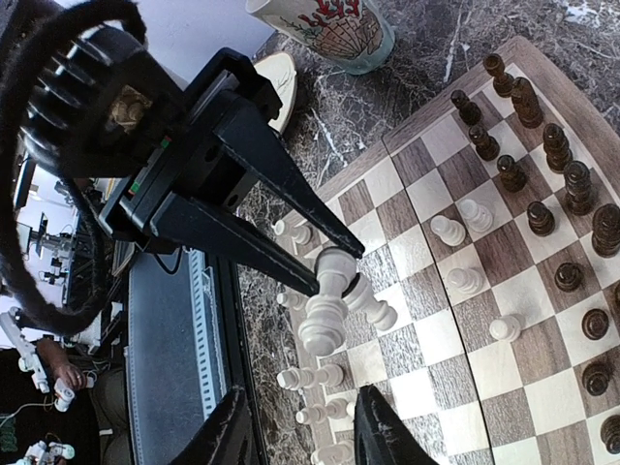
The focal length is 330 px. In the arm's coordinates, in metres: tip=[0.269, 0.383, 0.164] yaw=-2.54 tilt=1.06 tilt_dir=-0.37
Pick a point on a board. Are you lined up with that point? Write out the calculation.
Board: at (480, 401)
Where the gripper would land, going straight down: (449, 369)
Offset right in the picture ≈ 0.020 m
Offset up in the picture ≈ -0.021 m
Picture right, in the arm's axes = (cos(yaw), sin(yaw)) = (cos(-2.54), sin(-2.54)) = (-0.824, -0.566)
Picture up, in the arm's axes = (-sin(yaw), cos(yaw)) = (0.566, -0.824)
Move = offset right * picture right + offset up * picture up = 0.020 * (-0.824, -0.566) + (-0.021) * (0.566, -0.824) = (-0.028, 0.006) m
Target = tip + move = (0.269, 0.383) + (-0.028, 0.006) = (0.241, 0.389) m
Distance to move = sqrt((-0.028)^2 + 0.006^2) = 0.029 m
Lined up (within 0.02 m)? 0.029 >= 0.02, so no
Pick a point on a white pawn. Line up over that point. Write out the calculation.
White pawn: at (450, 232)
Where the gripper would land, going straight down: (449, 369)
Offset right in the picture ≈ 0.015 m
Offset up in the picture ≈ 0.081 m
Picture right, in the arm's axes = (cos(yaw), sin(yaw)) = (cos(-2.54), sin(-2.54)) = (-0.824, -0.566)
Picture up, in the arm's axes = (-sin(yaw), cos(yaw)) = (0.566, -0.824)
Move = offset right * picture right + offset up * picture up = 0.015 * (-0.824, -0.566) + 0.081 * (0.566, -0.824) = (0.033, -0.075) m
Target = tip + move = (0.269, 0.383) + (0.033, -0.075) = (0.302, 0.308) m
Distance to move = sqrt(0.033^2 + (-0.075)^2) = 0.082 m
Lined up already (within 0.02 m)? 0.082 >= 0.02, so no
